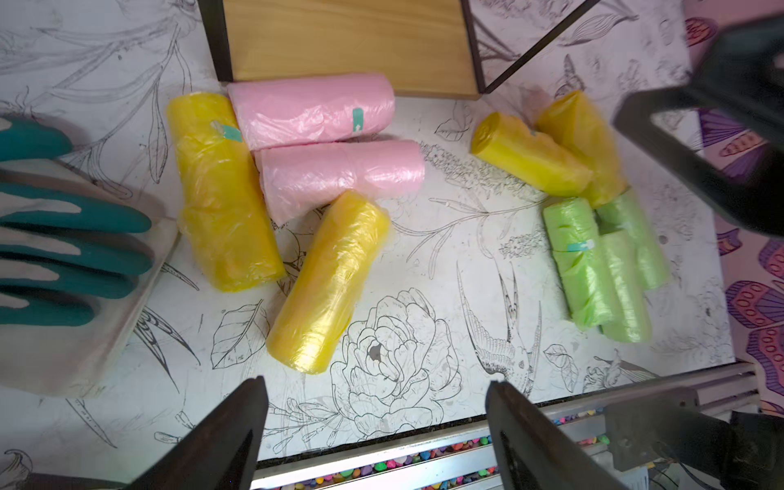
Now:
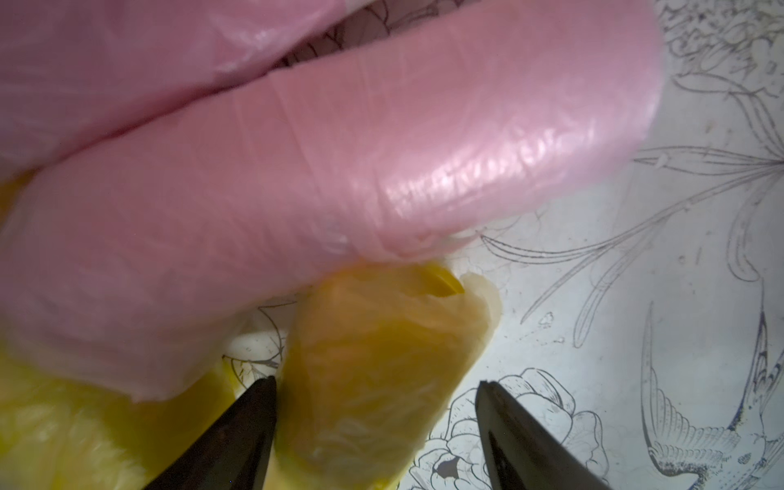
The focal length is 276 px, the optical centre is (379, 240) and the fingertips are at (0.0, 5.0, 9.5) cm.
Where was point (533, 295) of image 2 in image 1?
[410, 249]
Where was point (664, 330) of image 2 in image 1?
[464, 276]
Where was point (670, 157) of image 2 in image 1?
[449, 203]
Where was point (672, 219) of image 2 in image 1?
[455, 226]
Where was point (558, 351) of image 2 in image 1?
[423, 280]
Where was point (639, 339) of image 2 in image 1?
[456, 279]
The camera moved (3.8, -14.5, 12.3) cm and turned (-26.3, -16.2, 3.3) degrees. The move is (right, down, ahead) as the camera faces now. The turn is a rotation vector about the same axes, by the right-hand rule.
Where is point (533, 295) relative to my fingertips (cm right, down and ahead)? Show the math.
In image 1: (410, 249)
Lens distortion: small
With the camera's turn undone = (410, 249) rotated by (26.3, 16.2, -3.3) degrees = (500, 104)
Disparity in y = 104 - 295 = -191 px
Pixels from centre = 104 - 240 = -136 px
Depth = (focal length · move down - pixels from centre · move ahead) / disparity = (276 · (-14.5) - (-136) · 12.3) / (-191) = (-4002 - (-1672.8)) / (-191) = -2329.2 / (-191) = 12.2 cm
Right of the camera ≈ 6.9 cm
Down from the camera ≈ 2.3 cm
Offset = (right, down, depth) - fingertips = (6.9, 2.3, 12.2) - (0.0, 5.0, 9.5) = (6.9, -2.7, 2.7) cm
Would the fingertips close on that exact spot? no
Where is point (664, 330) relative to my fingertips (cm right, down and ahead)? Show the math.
In image 1: (464, 276)
Lens distortion: small
With the camera's turn undone = (464, 276) rotated by (26.3, 16.2, -3.3) degrees = (568, 131)
Disparity in y = 131 - 330 = -199 px
Pixels from centre = 131 - 240 = -109 px
Depth = (focal length · move down - pixels from centre · move ahead) / disparity = (276 · (-14.5) - (-109) · 12.3) / (-199) = (-4002 - (-1340.7)) / (-199) = -2661.3 / (-199) = 13.4 cm
Right of the camera ≈ 14.0 cm
Down from the camera ≈ 4.1 cm
Offset = (right, down, depth) - fingertips = (14.0, 4.1, 13.4) - (0.0, 5.0, 9.5) = (14.0, -0.9, 3.9) cm
Would the fingertips close on that exact spot? no
